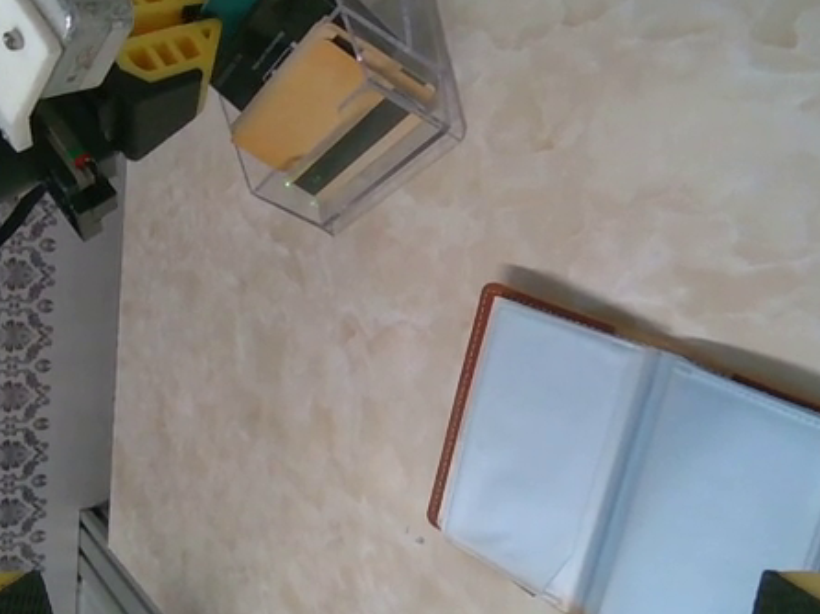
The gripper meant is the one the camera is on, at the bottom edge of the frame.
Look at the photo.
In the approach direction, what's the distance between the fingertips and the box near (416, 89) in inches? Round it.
10
